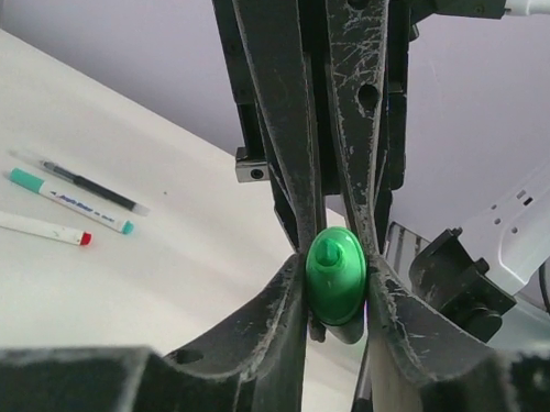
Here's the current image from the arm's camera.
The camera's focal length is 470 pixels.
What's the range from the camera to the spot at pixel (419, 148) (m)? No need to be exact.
0.69 m
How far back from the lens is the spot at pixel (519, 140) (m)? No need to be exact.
0.64 m
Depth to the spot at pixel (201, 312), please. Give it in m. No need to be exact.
0.44 m
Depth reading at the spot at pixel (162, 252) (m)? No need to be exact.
0.48 m
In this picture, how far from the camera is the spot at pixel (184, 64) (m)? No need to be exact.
0.74 m
